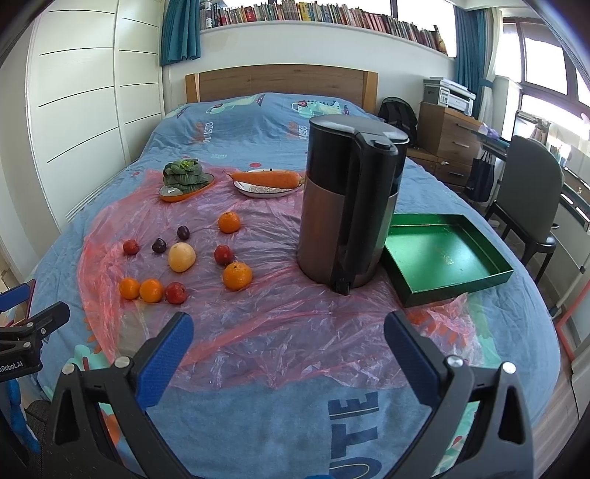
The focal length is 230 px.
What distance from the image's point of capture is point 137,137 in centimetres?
124.8

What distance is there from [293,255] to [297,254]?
0.43 inches

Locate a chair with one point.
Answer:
(530, 192)

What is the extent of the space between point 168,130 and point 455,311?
1.487m

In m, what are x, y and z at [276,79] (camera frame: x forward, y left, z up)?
(1.397, 0.094, 1.290)

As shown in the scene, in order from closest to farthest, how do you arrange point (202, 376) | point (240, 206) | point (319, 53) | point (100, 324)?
point (202, 376) < point (100, 324) < point (240, 206) < point (319, 53)

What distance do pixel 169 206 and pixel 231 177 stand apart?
18.6 centimetres

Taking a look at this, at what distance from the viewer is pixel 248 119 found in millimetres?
1077

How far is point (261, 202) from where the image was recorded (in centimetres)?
51.7

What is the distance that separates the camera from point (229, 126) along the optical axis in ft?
3.558

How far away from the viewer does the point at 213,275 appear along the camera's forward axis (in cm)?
35.1

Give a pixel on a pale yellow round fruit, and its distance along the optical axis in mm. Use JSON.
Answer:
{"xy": [181, 257], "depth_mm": 353}

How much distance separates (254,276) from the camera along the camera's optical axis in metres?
0.348

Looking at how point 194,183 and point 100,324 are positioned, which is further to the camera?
point 194,183

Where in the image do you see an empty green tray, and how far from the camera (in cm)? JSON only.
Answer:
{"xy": [447, 254], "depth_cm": 38.5}

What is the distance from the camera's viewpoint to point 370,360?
235 millimetres

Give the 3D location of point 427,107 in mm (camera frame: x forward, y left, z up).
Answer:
(1353, -1159, 1165)

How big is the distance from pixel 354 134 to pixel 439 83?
6.048 feet

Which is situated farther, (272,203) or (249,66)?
(249,66)

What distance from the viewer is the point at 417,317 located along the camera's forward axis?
275mm

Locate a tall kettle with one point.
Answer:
[350,206]
